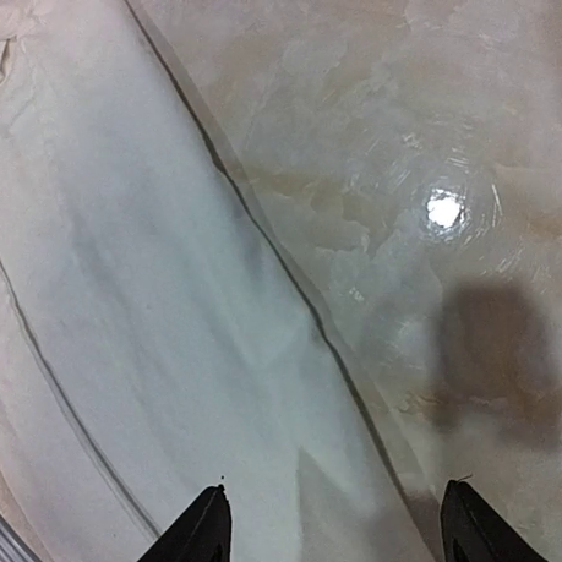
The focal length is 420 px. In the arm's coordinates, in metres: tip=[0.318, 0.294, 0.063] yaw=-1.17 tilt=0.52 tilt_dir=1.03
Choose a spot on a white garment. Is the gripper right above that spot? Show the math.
White garment: pixel (151, 364)
Going straight down, the gripper lands at: (383, 435)
Offset right in the picture ≈ -0.104 m
Offset up in the picture ≈ 0.020 m
Picture right, in the arm's axes = (cos(yaw), sin(yaw)) = (cos(-1.17), sin(-1.17)) = (0.390, -0.921)
Picture up, in the arm's axes = (-sin(yaw), cos(yaw)) = (0.921, 0.390)
Move = offset right * picture right + offset up * picture up = -0.104 * (0.390, -0.921) + 0.020 * (0.921, 0.390) = (-0.022, 0.104) m
Goal = tip + move = (0.318, 0.294) + (-0.022, 0.104) = (0.296, 0.398) m
Distance to move = sqrt((-0.022)^2 + 0.104^2) = 0.106 m
Lined up (within 0.02 m)? 0.106 >= 0.02, so no
